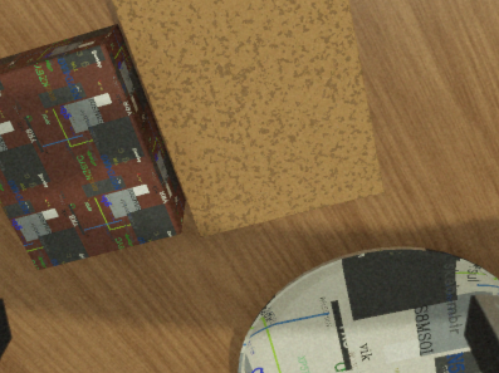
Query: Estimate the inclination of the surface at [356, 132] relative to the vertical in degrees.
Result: 90°
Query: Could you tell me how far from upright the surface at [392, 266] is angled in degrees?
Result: 87°
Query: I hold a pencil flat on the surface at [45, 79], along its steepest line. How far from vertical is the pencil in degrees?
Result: 90°
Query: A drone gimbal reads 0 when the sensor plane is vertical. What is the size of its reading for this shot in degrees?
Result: 62°
